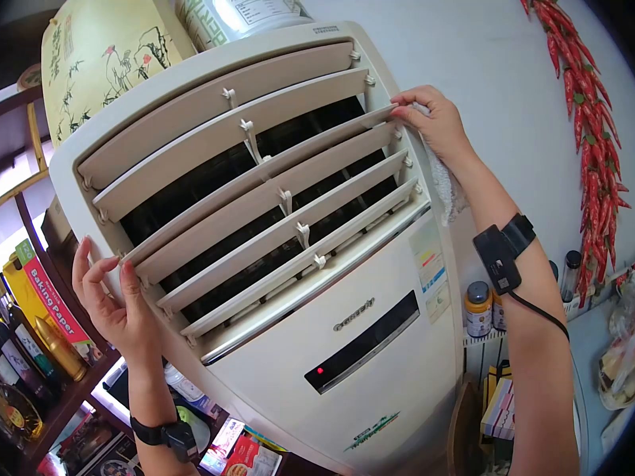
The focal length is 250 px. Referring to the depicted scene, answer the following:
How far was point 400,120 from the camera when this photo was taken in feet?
1.017

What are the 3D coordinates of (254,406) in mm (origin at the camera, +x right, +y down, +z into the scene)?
(-87, 240, 280)

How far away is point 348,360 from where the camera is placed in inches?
12.94

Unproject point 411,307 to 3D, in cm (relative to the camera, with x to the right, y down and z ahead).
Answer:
(15.3, 11.1, 36.6)

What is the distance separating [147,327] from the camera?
0.191m

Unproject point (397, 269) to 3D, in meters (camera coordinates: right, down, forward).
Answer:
(0.115, 0.045, 0.336)

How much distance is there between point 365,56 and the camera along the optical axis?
27.8cm

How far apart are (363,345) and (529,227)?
0.279m

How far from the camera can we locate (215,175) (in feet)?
1.123

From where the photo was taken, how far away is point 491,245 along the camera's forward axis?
200 mm

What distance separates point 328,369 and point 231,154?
35.8 centimetres

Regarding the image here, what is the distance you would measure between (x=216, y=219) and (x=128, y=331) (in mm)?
153

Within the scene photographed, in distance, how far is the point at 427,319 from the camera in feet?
1.298

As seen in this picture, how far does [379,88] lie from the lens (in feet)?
0.991

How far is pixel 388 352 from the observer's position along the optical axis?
1.197ft

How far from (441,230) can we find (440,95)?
219 millimetres
